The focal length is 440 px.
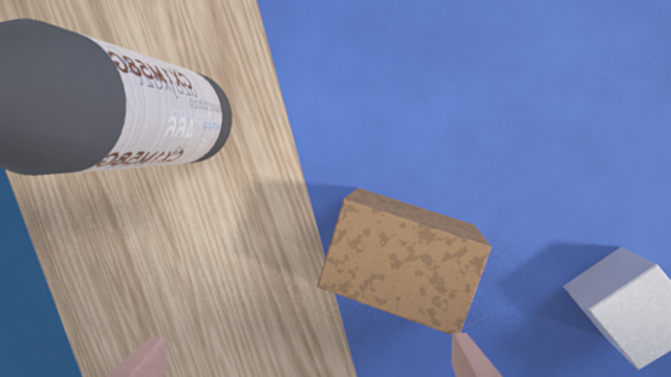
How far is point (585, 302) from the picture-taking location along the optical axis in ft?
0.690

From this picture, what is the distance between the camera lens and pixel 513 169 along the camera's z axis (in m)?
0.237

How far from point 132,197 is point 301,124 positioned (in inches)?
4.73

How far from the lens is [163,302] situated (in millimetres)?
283

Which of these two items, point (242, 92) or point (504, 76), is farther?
point (242, 92)

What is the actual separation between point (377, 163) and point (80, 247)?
204 mm

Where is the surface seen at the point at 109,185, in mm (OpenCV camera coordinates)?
(-145, -2, 281)

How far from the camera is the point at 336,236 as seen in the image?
20.0 centimetres

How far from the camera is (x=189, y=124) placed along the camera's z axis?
0.214m

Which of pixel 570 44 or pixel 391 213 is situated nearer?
pixel 391 213

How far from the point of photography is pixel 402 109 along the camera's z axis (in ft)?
0.800

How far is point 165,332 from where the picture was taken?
0.934 ft

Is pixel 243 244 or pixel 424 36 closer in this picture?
pixel 424 36

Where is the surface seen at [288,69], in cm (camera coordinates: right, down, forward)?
(-2.7, -6.9, 25.3)

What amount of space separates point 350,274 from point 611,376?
16.1 cm

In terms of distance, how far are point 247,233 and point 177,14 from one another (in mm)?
138

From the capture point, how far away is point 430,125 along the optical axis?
24.2 cm
